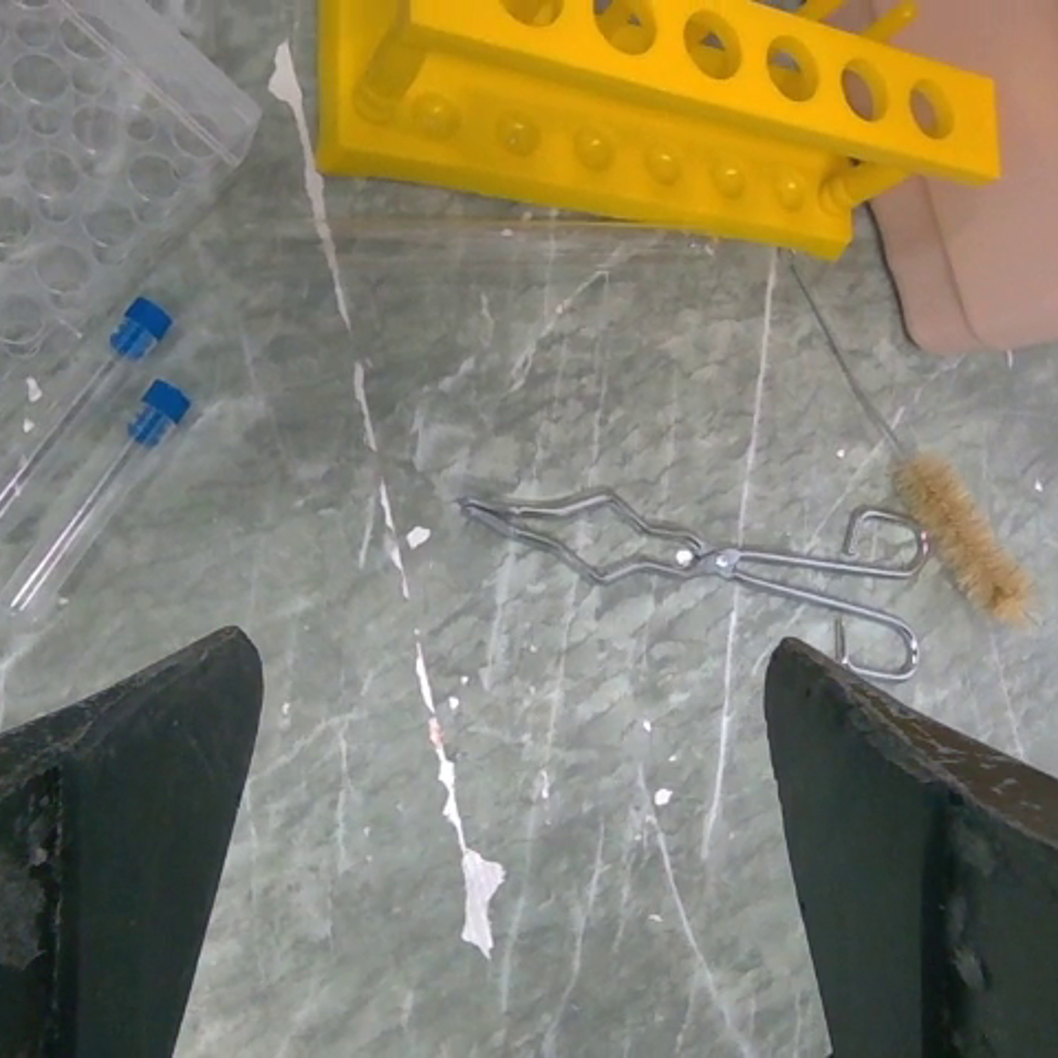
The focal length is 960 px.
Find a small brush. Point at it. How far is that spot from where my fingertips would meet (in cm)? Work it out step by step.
Where the fingertips would meet: pixel (509, 647), depth ~ 14.9 cm
Small brush: pixel (988, 574), depth ~ 43.8 cm
Ahead = object depth - fingertip depth = 43.8 - 14.9 = 28.9 cm
Right of the fingertips ~ 20.9 cm
Down from the fingertips ~ 0.1 cm
Straight-line distance = sqrt(ahead**2 + right**2 + down**2) = sqrt(28.9**2 + 20.9**2 + 0.1**2) = 35.7 cm
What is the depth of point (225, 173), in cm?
31.5
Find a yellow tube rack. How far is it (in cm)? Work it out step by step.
Location: (594, 126)
Edge pixels: (319, 115), (996, 134)
Size in the image = sqrt((996 - 319)**2 + (134 - 115)**2) = 677 px
Actual size ~ 24.4 cm
Depth = focal length * actual size / size in the image = 960 * 24.4 / 677 = 34.6 cm
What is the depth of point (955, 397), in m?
0.462
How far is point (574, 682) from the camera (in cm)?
36.1
